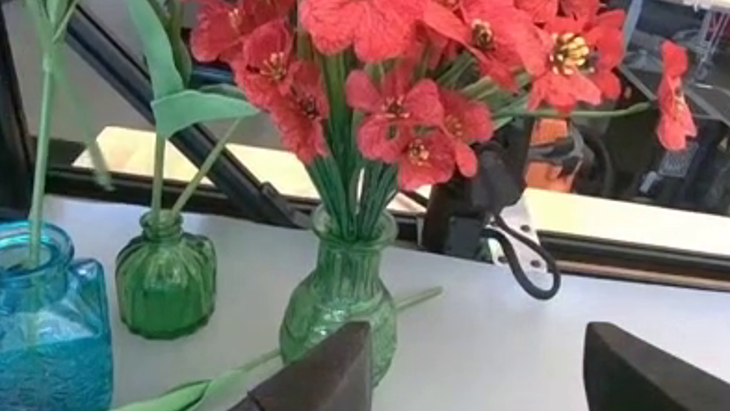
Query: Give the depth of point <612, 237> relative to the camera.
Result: 589 millimeters
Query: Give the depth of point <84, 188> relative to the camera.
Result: 541 millimeters
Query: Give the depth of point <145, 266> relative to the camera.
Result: 408 millimeters
